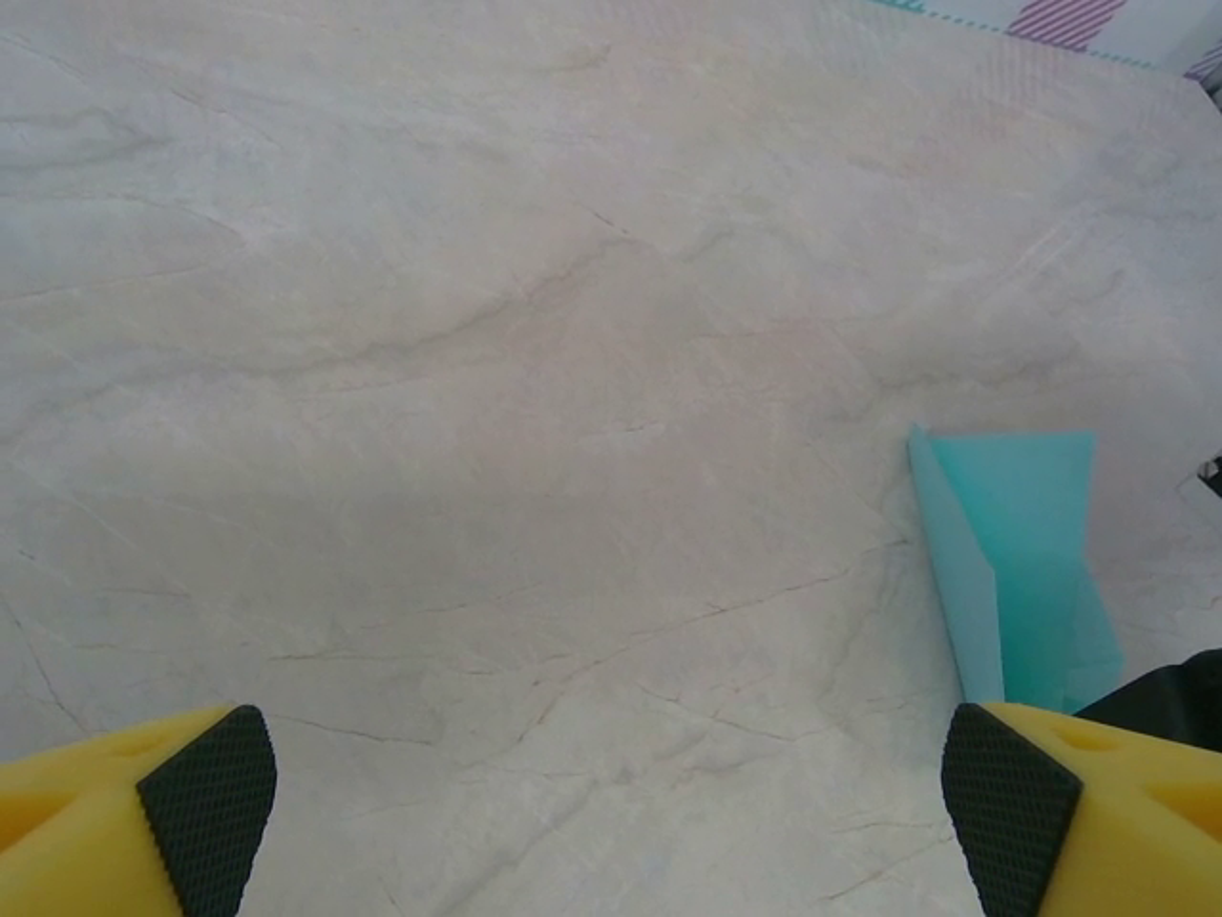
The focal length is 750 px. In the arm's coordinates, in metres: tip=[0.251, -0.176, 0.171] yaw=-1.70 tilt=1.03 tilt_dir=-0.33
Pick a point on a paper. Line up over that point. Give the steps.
Paper: pixel (1003, 497)
Where the gripper would land: (438, 841)
Gap right in the image: about 0.235 m
Gap up in the image: about 0.139 m
Image right, in the arm's axes = (cos(yaw), sin(yaw)) = (cos(-1.70), sin(-1.70)) = (-0.129, -0.992)
Image up, in the arm's axes = (-sin(yaw), cos(yaw)) = (0.992, -0.129)
Move = gap right * image right + gap up * image up = 0.235 * (-0.129, -0.992) + 0.139 * (0.992, -0.129) = (0.108, -0.251) m
New position = tip + move = (0.251, -0.176) + (0.108, -0.251) = (0.359, -0.427) m
Distance to move = sqrt(0.108^2 + (-0.251)^2) = 0.273 m
Lined up before moving (within 0.02 m)? 0.273 >= 0.02, so no
